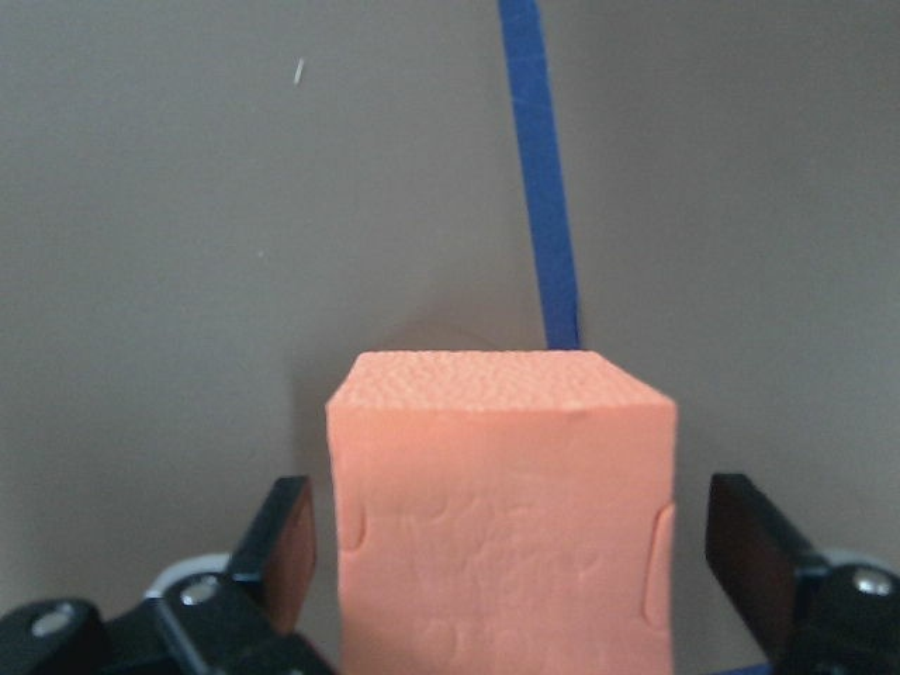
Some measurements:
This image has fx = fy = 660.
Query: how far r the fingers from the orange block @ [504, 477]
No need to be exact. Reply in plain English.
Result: The separation between the fingertips and the orange block @ [504, 477] measures 5 centimeters.
